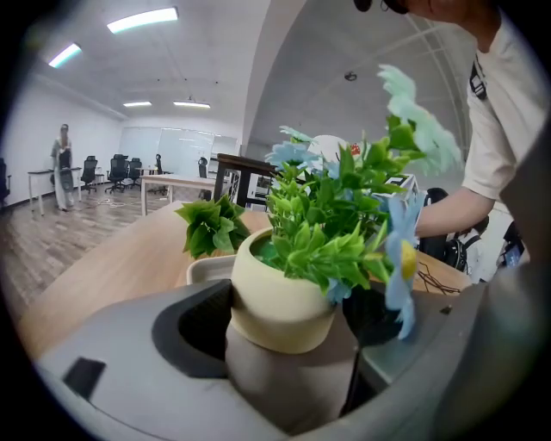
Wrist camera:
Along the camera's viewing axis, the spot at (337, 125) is 3.65 m out.
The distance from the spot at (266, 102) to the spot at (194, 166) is 3.27 m.
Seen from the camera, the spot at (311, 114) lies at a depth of 3.46 m.
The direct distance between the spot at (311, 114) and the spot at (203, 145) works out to 3.86 m.
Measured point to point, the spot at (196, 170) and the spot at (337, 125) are 5.14 m apart.
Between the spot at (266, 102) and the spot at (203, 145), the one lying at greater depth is the spot at (203, 145).
